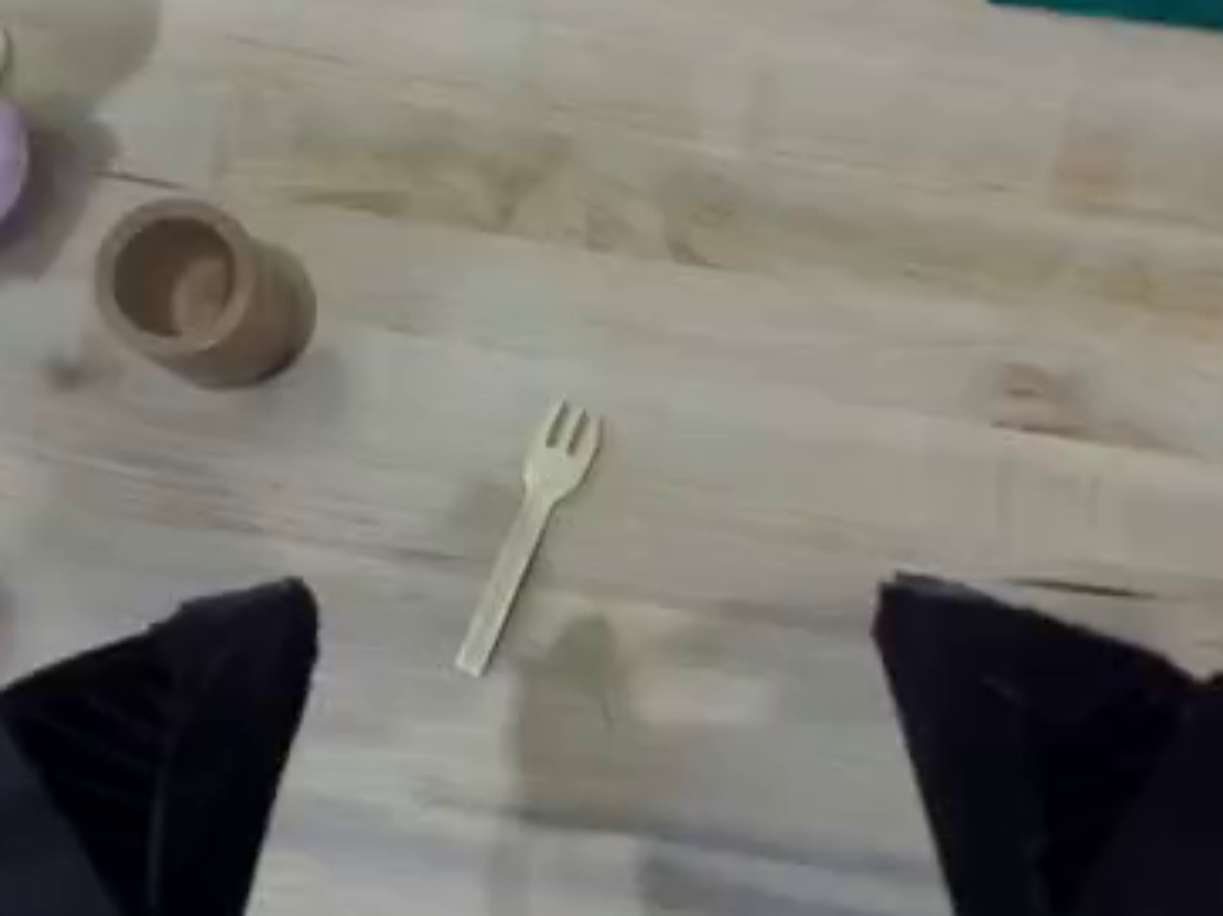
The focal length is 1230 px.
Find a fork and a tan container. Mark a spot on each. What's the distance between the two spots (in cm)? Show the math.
Fork: pixel (567, 439), depth ≈ 48.3 cm
Tan container: pixel (203, 291), depth ≈ 47.1 cm
Offset in the image plane ≈ 15.0 cm
Depth offset = 48.3 − 47.1 = 1.2 cm
Total distance = √(offset in the image plane² + depth offset²) = √(15.0² + 1.2²) = 15.0 cm
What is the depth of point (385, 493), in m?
0.483
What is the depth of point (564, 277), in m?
0.492
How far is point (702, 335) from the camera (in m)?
0.489
